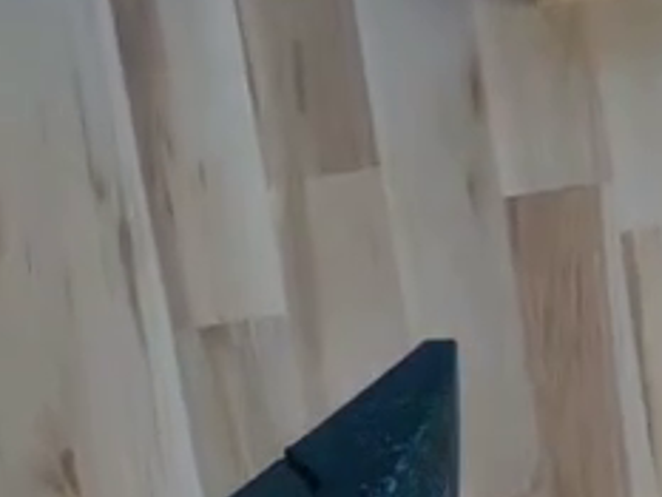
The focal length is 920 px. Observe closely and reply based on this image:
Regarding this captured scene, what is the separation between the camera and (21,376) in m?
0.374

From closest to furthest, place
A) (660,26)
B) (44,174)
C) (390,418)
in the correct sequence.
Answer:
(390,418) < (660,26) < (44,174)

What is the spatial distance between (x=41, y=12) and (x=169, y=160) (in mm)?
70

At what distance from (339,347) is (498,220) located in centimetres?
7.9

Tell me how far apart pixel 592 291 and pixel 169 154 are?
171 millimetres

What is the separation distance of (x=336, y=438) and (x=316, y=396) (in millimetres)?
291

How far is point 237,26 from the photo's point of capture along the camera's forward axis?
1.166 feet

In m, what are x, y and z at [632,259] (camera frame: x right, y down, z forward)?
(0.119, 0.005, 0.352)

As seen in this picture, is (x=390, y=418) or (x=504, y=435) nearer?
(x=390, y=418)

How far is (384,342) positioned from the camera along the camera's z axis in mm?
363

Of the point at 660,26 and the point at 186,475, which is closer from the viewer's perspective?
the point at 660,26

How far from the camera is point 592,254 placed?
35.3 cm

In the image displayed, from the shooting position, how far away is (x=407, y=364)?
0.310ft

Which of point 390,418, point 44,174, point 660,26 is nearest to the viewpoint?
point 390,418

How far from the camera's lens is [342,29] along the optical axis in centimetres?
35.2

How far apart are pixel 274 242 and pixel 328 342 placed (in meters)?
0.044

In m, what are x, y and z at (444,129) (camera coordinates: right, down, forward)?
(0.044, -0.046, 0.353)

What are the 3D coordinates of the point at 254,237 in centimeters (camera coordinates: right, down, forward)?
(-2.7, -0.4, 36.3)

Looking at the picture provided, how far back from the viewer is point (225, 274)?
0.365m

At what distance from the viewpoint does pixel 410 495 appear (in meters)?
0.073

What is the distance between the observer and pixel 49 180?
0.366 m

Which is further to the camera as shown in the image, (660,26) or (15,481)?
(15,481)

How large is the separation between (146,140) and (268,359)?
0.094 m
